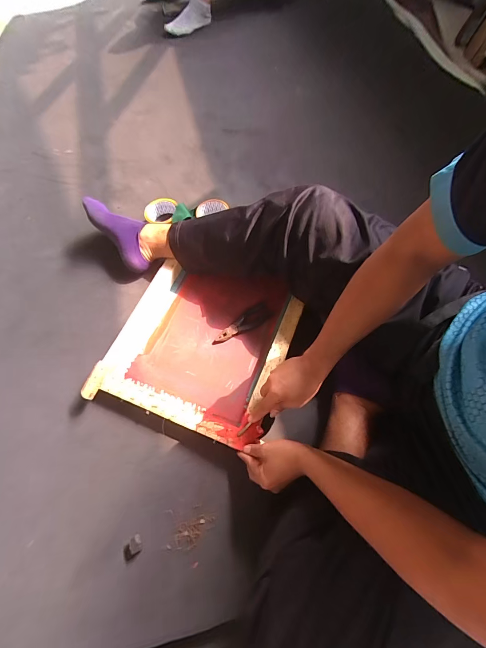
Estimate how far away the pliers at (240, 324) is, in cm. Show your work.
Edges: (213, 344), (268, 306)
Actual size parallel to the image plane ~ 15.9 cm
Size in the image = sqrt((268 - 213)**2 + (344 - 306)**2) = 67 px
Focal length ~ 310 px
Depth = focal length * actual size / size in the image = 310 * 15.9 / 67 = 73.6 cm
